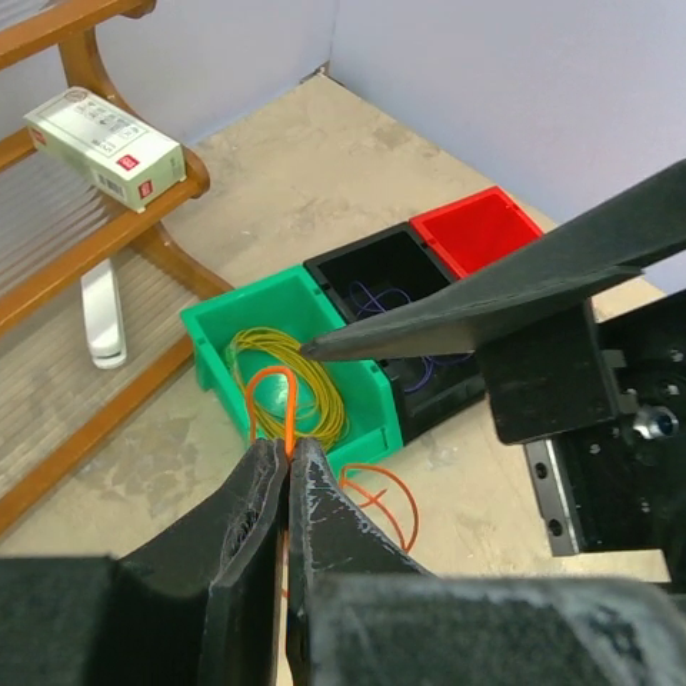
Measured across, the white box comes to 59 millimetres.
At full length, the white box measures close to 118 millimetres.
In this photo, of the white box and the black bin, the more distant one is the black bin.
